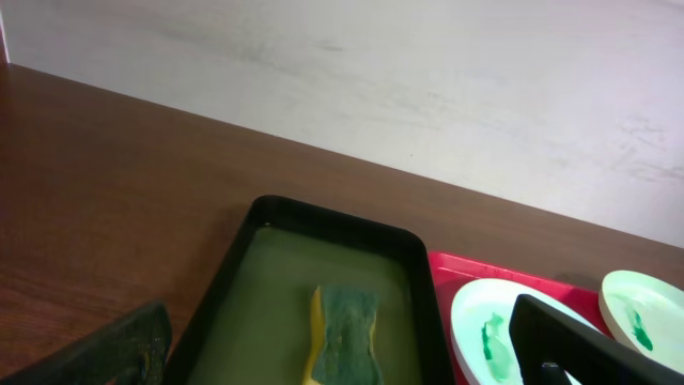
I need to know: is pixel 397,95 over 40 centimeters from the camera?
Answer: Yes
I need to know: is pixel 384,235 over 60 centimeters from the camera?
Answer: No
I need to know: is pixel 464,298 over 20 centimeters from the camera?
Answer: Yes
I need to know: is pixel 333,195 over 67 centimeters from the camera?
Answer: No
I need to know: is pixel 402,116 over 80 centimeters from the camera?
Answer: No
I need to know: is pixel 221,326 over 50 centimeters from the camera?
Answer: No
